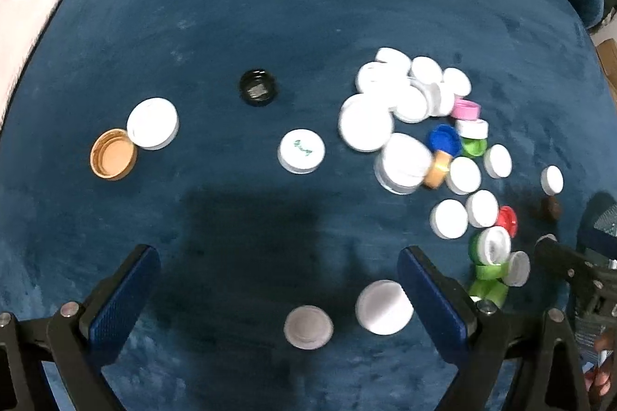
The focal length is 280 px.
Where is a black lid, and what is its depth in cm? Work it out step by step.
Position in the image: (258, 87)
Opposite edges: (239, 90), (275, 84)
Size in pixels = sqrt((275 - 239)**2 + (90 - 84)**2) = 36 px
Physical size ~ 2.7 cm
Distance = focal length * physical size / size in pixels = 280 * 2.7 / 36 = 21.0 cm
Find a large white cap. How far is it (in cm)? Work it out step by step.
Position in the image: (301, 149)
Opposite edges: (278, 151), (324, 151)
Size in pixels = 324 - 278 = 46 px
Physical size ~ 3.1 cm
Distance = focal length * physical size / size in pixels = 280 * 3.1 / 46 = 18.9 cm
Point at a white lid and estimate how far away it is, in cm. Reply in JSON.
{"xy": [384, 308], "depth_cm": 16.1}
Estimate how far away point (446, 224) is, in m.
0.18
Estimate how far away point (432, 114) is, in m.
0.20
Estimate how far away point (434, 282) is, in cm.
7.6
